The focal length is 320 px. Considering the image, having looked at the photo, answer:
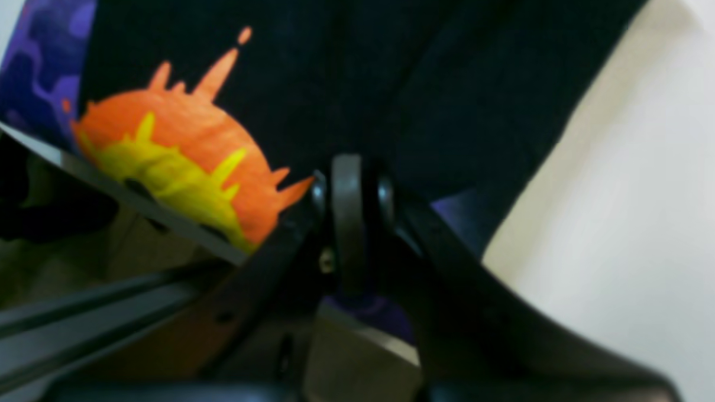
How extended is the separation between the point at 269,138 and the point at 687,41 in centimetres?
20.8

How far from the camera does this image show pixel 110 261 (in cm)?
95.8

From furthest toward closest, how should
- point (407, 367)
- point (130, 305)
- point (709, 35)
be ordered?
1. point (407, 367)
2. point (130, 305)
3. point (709, 35)

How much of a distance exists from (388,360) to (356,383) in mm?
109

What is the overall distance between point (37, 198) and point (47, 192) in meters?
0.04

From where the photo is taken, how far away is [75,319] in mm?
213

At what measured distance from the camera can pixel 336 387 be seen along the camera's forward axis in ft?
2.88

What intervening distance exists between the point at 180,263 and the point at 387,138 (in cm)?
96.9

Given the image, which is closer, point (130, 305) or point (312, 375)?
point (130, 305)

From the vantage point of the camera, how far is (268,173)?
0.14 metres

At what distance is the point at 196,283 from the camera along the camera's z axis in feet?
1.02

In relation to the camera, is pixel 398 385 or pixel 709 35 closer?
pixel 709 35

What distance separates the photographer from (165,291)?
0.28 meters

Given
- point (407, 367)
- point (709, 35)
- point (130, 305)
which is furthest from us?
point (407, 367)

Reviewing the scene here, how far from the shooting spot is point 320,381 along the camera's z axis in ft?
2.89

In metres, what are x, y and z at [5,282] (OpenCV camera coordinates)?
(-1.072, 0.248, 0.987)

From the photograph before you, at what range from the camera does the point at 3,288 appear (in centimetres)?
98.7

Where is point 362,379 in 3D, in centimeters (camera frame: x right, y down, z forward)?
(1.3, 48.4, 86.9)

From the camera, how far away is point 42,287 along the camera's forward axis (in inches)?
38.37

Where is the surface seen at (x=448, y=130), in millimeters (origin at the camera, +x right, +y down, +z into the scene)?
(41, -32, 146)

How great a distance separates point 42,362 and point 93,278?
100.2cm

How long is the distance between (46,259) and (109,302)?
1052mm
